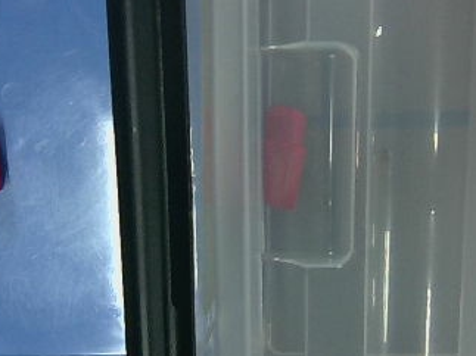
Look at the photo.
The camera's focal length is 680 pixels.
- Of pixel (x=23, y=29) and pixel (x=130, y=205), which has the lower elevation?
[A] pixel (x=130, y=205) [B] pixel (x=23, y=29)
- [B] pixel (x=23, y=29)
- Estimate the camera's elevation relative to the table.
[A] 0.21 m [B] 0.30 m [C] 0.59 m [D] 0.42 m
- [D] 0.42 m
